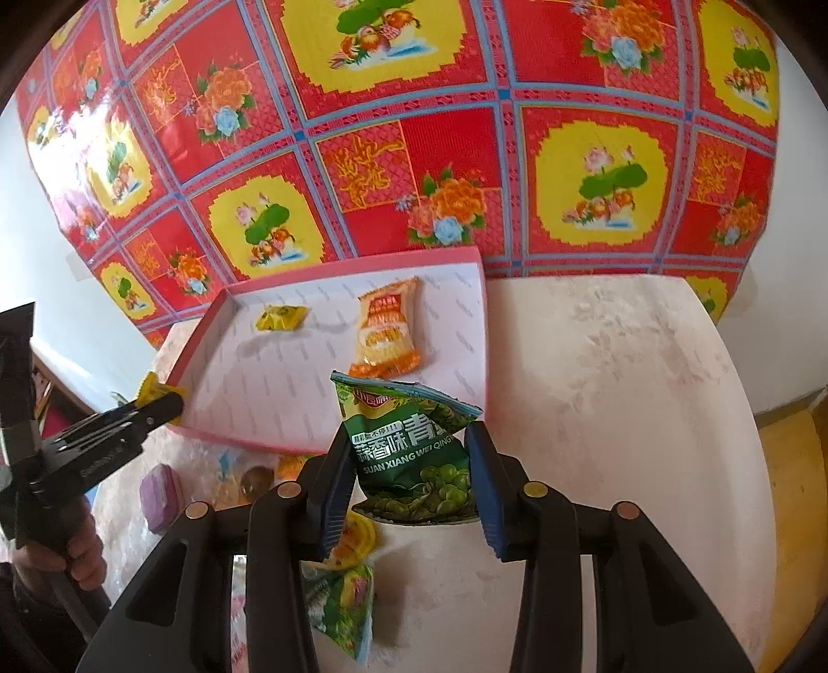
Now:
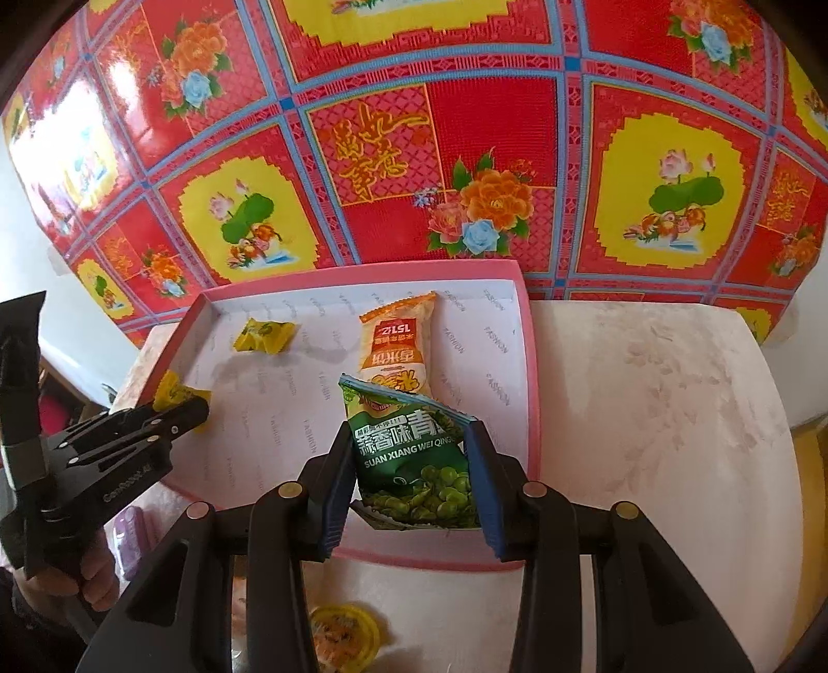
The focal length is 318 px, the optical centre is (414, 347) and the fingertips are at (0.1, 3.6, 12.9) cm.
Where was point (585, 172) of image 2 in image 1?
[522, 174]
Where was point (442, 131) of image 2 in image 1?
[413, 153]
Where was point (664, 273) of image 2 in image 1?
[606, 249]
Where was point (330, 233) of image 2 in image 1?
[333, 234]
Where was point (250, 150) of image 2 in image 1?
[270, 170]
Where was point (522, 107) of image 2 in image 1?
[470, 131]
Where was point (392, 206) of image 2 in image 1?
[380, 211]
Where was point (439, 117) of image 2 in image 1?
[410, 143]
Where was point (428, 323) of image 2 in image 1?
[411, 298]
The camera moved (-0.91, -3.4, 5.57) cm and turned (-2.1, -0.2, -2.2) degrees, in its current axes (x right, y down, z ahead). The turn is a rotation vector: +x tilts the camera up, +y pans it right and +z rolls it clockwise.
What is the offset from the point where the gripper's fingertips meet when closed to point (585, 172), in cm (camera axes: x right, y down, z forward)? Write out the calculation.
Match in image 1: (522, 174)
Lens distortion: too large to triangulate
Depth by eye ≈ 13.7 cm
Right of the camera ≈ 9.4 cm
Down from the camera ≈ -9.6 cm
Offset = (right, down, depth) − fingertips = (9.4, -9.6, 13.7) − (0.1, 3.6, 12.9) = (9.3, -13.2, 0.8) cm
Would closing now pinch that exact spot? no
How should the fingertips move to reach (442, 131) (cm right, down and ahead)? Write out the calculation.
Match in image 1: (413, 153)
Lens distortion: too large to triangulate
Depth by eye ≈ 13.6 cm
Right of the camera ≈ 1.4 cm
Down from the camera ≈ -11.1 cm
Offset = (right, down, depth) − fingertips = (1.4, -11.1, 13.6) − (0.1, 3.6, 12.9) = (1.3, -14.7, 0.7) cm
Would closing now pinch that exact spot? no
